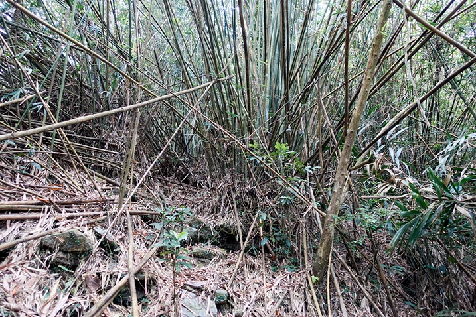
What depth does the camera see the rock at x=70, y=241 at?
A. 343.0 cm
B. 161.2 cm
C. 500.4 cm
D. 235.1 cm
D.
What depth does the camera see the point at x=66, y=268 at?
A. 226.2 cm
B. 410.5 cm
A.
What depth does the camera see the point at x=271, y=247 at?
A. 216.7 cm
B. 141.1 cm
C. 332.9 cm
C.
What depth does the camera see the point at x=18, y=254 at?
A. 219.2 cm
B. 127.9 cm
A.
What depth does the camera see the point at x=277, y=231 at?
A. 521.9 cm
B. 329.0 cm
B.
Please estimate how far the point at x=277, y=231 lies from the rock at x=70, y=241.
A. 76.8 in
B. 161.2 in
A.
